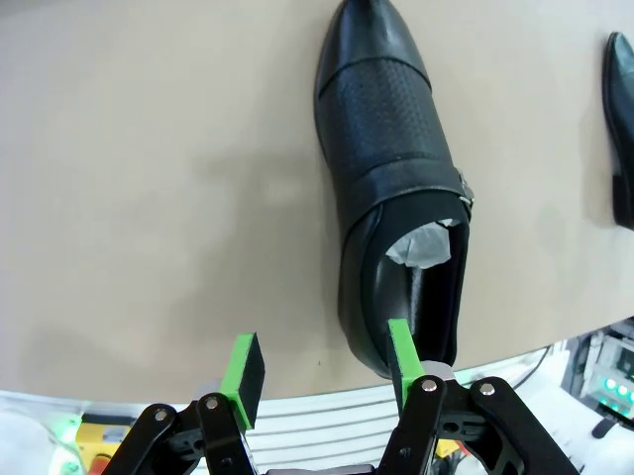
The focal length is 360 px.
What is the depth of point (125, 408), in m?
0.372
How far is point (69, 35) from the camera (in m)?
0.186
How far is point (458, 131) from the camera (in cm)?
28.0
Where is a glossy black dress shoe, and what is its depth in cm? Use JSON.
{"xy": [397, 182], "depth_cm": 18.2}
